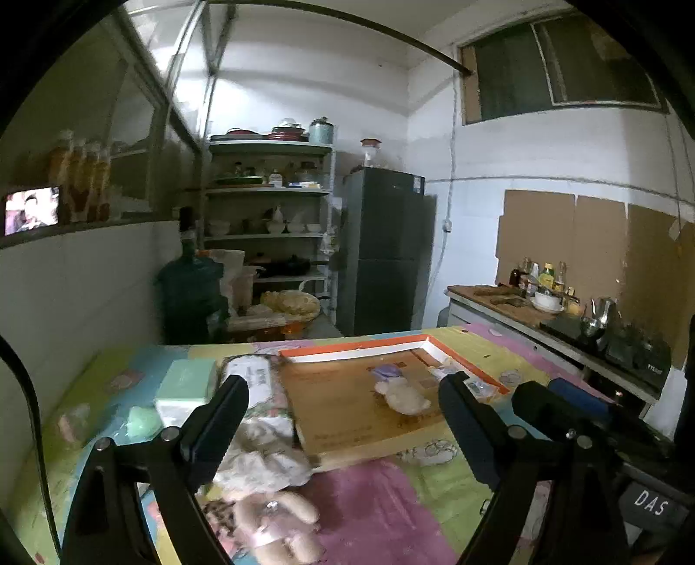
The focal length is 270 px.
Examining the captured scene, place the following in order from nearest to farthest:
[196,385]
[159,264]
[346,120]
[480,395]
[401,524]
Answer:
[401,524], [196,385], [480,395], [159,264], [346,120]

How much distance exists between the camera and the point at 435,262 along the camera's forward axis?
2260 millimetres

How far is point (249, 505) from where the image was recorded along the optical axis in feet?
0.487

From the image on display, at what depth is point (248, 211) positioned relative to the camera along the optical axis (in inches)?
79.03

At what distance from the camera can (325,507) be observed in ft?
0.639

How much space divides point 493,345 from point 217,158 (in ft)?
7.595

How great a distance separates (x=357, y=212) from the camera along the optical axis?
6.440ft

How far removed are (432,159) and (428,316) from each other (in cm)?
146.6

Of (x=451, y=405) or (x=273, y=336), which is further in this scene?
(x=273, y=336)

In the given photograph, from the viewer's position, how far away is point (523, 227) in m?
1.352

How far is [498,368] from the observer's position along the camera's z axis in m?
0.443

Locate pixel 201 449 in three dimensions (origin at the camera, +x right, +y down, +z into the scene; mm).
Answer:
(-45, 45, 65)

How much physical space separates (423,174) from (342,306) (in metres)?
1.474

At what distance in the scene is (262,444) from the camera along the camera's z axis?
213mm

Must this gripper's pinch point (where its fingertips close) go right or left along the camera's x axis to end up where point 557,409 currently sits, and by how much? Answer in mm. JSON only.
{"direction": "right", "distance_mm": 93}

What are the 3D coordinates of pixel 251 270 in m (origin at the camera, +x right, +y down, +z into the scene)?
(-0.543, -0.193, 1.479)

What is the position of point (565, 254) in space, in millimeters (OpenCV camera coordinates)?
(1225, -274, 1086)

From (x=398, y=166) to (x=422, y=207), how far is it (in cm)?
74.5

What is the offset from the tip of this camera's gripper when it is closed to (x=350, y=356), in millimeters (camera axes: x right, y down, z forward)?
(9, 60, 337)

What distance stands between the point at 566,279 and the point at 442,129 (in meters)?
1.656

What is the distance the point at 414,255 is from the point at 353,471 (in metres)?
2.138

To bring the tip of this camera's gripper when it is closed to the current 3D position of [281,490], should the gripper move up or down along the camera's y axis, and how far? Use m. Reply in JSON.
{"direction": "down", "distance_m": 0.117}

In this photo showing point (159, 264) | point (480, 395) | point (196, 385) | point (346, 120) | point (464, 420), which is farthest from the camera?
point (346, 120)

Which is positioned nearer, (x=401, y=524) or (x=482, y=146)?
(x=401, y=524)

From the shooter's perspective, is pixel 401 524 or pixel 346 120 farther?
pixel 346 120

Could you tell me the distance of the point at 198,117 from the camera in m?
1.605

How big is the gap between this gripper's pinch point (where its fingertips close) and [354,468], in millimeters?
180
